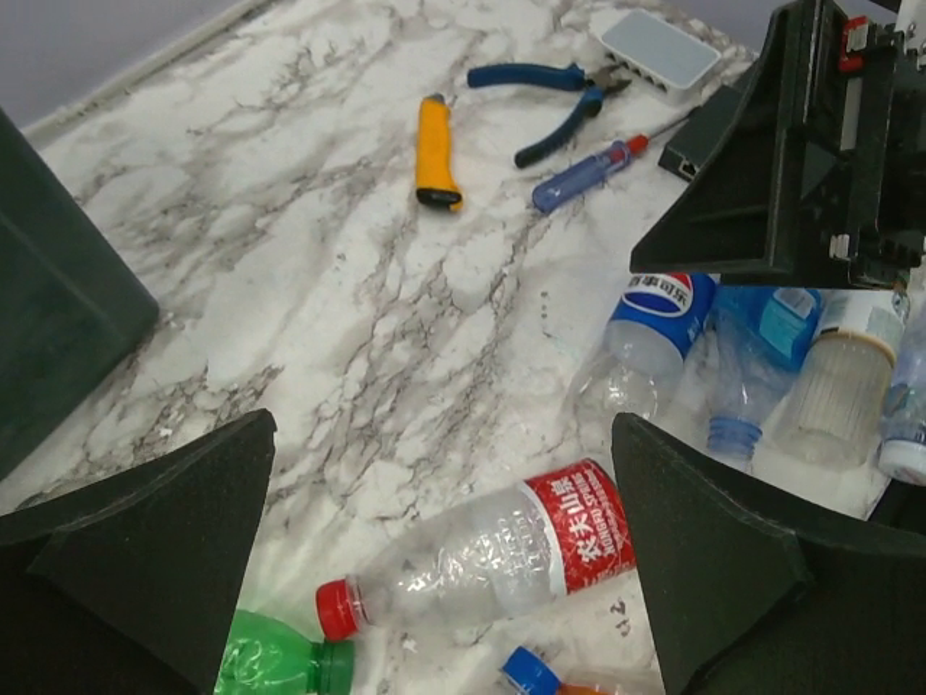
Query: How many cm is the yellow handle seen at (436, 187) from the camera along each axis? The axes are x right, y up, z backward; give signed x, y, z.
Result: [-2.6, 13.6, -46.2]
